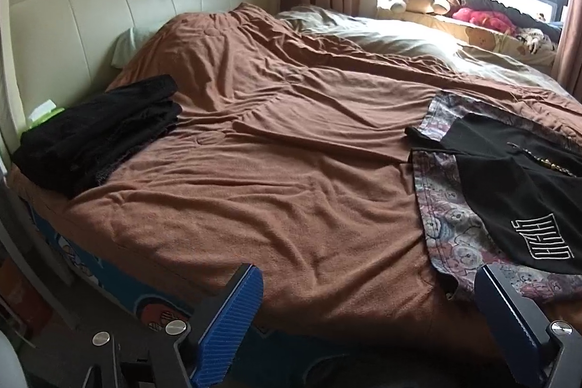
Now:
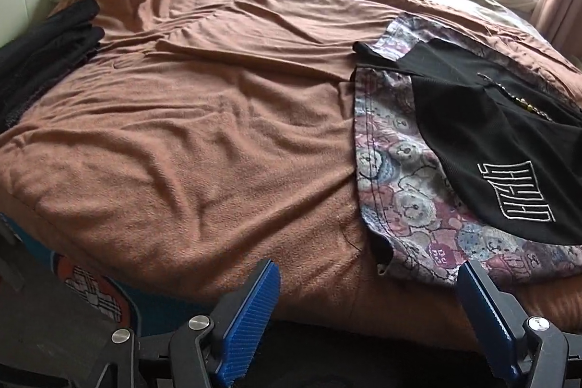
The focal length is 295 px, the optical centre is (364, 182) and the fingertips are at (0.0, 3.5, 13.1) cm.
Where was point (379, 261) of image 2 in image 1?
[447, 291]
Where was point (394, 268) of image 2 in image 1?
[459, 293]
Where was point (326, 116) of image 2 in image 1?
[395, 193]
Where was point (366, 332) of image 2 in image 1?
[439, 342]
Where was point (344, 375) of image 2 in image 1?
[417, 387]
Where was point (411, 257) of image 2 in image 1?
[469, 286]
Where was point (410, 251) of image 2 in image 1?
[468, 283]
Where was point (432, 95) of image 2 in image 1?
[472, 170]
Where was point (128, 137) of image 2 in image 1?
[239, 207]
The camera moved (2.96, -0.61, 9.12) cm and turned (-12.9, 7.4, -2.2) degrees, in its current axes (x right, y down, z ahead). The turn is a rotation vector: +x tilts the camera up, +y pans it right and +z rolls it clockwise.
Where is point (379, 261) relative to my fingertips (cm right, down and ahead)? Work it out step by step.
Match in image 1: (447, 291)
Lens distortion: too large to triangulate
Depth ≈ 17.9 cm
Right of the camera = (x − centre x) × depth ÷ focal length = (379 − 364) × 17.9 ÷ 295 = 0.9 cm
Down from the camera = (y − centre y) × depth ÷ focal length = (261 − 182) × 17.9 ÷ 295 = 4.8 cm
Offset = (right, down, depth) − fingertips = (0.9, 4.8, 17.9) − (0.0, 3.5, 13.1) = (0.9, 1.3, 4.8) cm
Would closing now pinch that exact spot? no
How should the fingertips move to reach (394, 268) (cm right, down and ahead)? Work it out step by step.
Match in image 1: (459, 293)
Lens distortion: too large to triangulate
Depth ≈ 16.4 cm
Right of the camera = (x − centre x) × depth ÷ focal length = (394 − 364) × 16.4 ÷ 295 = 1.7 cm
Down from the camera = (y − centre y) × depth ÷ focal length = (268 − 182) × 16.4 ÷ 295 = 4.8 cm
Offset = (right, down, depth) − fingertips = (1.7, 4.8, 16.4) − (0.0, 3.5, 13.1) = (1.7, 1.3, 3.3) cm
Would closing now pinch that exact spot? no
